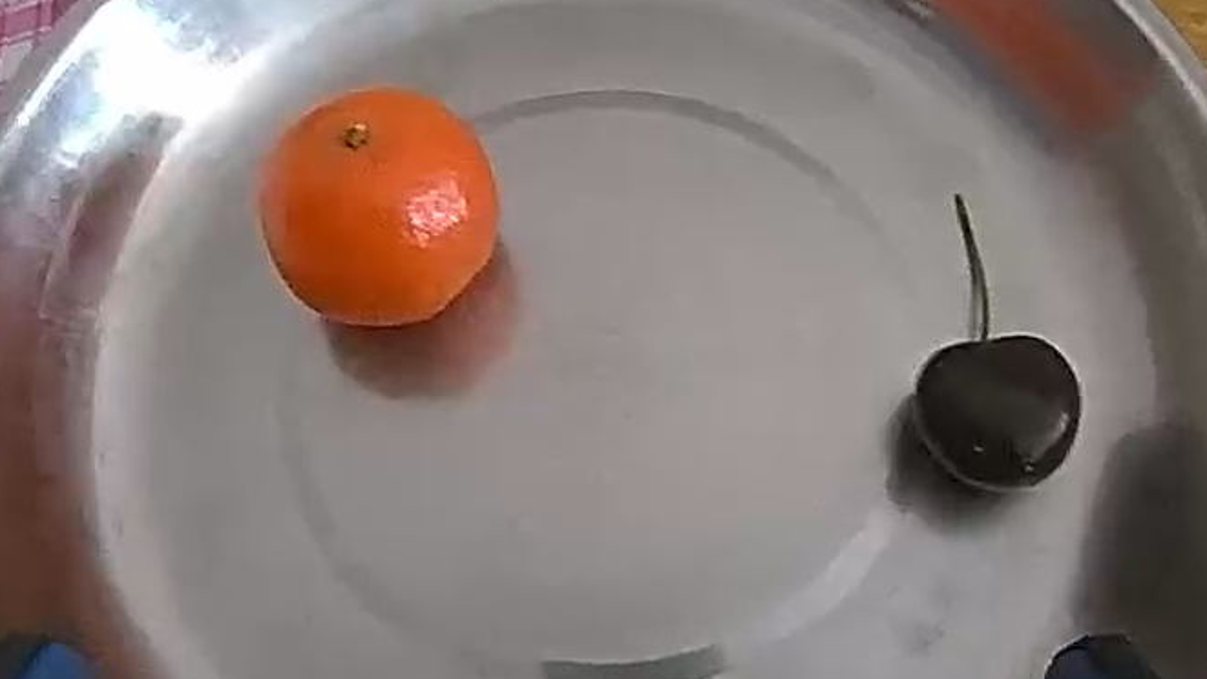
Prompt: Looking at the gripper camera image, is the mandarin wider than 0.09 m?
Options: Yes | No
Response: No

Prompt: Toward which side of the image, left or right, must the cherry move to be horizontally centred?
Options: left | right
Response: left

Prompt: Toward the cherry, does the mandarin need to move up or down in the image?
Options: up | down
Response: down

Prompt: The mandarin stays where it is. Does the cherry need to be moved left or right to reach it?
Options: right | left
Response: left

Prompt: Tell me the move, in the camera's own directions (left/right, up/down, forward/back), that brings the cherry near (x=992, y=417) to where the steel plate near (x=125, y=90) is.
Options: left by 0.152 m / up by 0.060 m / forward by 0.041 m | right by 0.152 m / up by 0.060 m / forward by 0.041 m | right by 0.152 m / down by 0.060 m / forward by 0.041 m | left by 0.152 m / down by 0.060 m / forward by 0.041 m
Response: left by 0.152 m / up by 0.060 m / forward by 0.041 m

